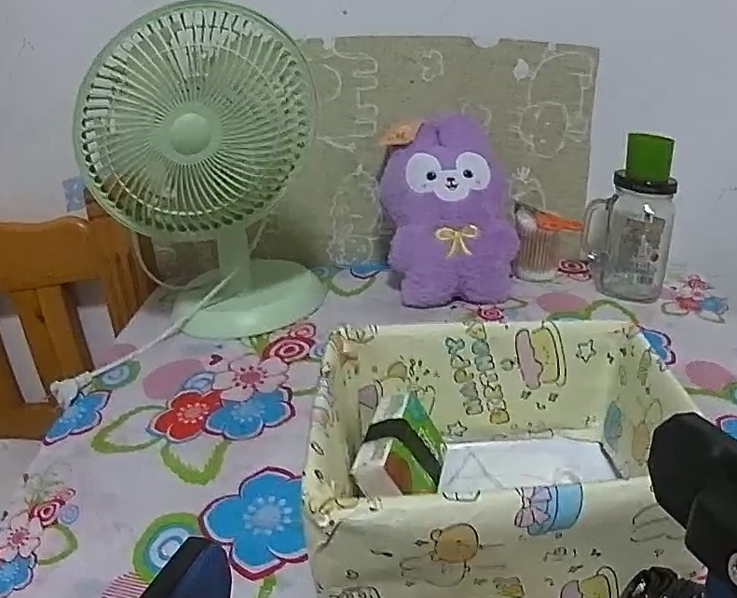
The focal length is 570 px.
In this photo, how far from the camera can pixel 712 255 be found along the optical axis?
709mm

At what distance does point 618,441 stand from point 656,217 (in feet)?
1.054

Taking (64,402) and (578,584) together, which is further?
(64,402)

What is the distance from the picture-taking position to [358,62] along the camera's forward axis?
0.632 metres

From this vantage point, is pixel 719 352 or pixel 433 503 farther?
pixel 719 352

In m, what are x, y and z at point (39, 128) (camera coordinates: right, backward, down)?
(-0.440, -0.648, -0.236)

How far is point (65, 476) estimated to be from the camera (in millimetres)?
380

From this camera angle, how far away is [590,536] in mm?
215

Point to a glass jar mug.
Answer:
(634, 241)

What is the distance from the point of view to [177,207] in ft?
1.546

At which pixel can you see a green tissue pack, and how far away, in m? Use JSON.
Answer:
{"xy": [406, 445], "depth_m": 0.313}

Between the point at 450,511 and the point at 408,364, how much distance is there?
0.484 feet

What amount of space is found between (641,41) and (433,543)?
65.1 cm

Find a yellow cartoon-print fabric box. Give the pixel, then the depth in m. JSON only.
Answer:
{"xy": [457, 556], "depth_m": 0.216}

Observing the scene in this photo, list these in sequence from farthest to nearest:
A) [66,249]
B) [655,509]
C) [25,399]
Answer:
[25,399] > [66,249] > [655,509]

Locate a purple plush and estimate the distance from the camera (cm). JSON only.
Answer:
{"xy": [452, 213], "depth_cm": 58.2}

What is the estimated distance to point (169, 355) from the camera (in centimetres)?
53.8

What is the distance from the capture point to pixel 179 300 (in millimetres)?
616

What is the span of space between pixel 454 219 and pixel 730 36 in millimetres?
459

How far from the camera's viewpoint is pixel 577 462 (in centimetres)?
34.7

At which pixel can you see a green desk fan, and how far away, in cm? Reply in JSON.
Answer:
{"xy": [192, 147], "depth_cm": 44.3}

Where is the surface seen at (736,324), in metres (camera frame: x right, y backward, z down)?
(0.399, -0.535, 0.018)
